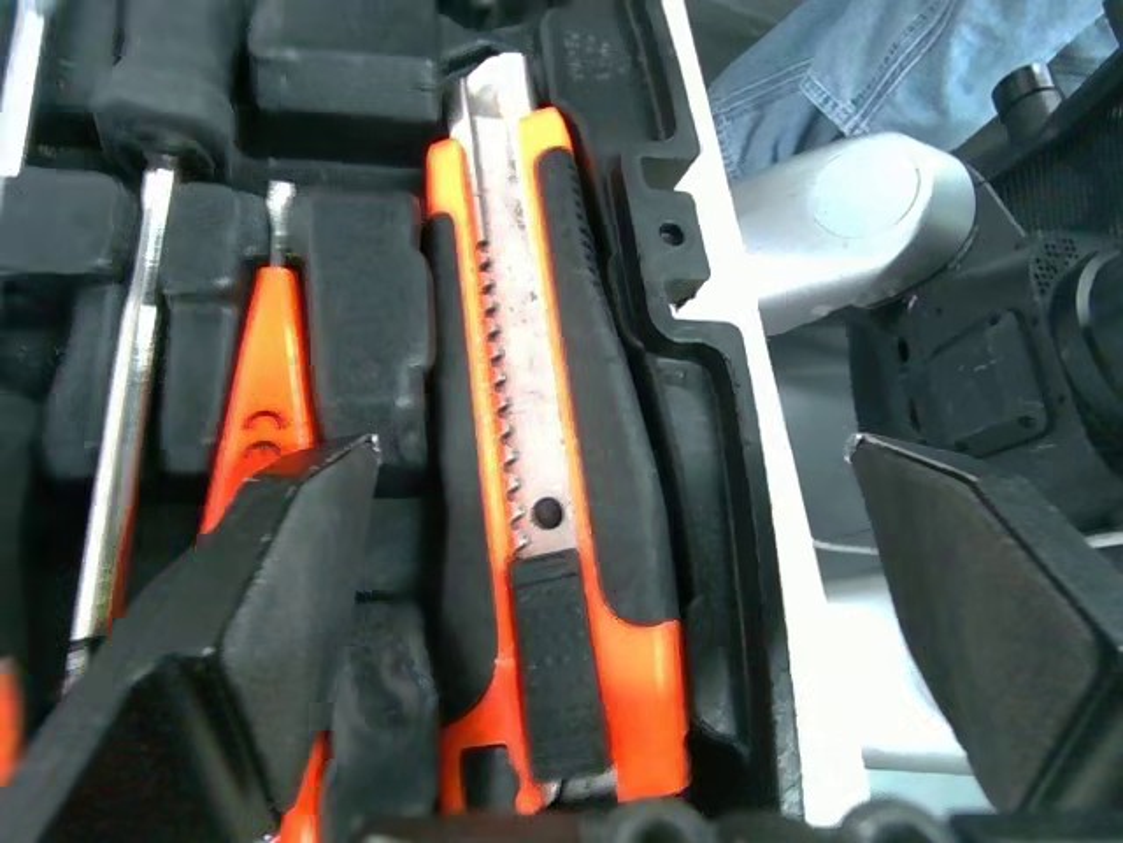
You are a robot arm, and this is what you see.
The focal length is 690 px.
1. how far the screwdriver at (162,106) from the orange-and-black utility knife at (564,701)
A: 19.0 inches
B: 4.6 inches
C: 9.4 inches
B
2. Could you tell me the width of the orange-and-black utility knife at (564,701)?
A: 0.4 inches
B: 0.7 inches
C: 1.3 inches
C
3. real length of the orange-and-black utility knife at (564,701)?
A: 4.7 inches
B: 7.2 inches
A
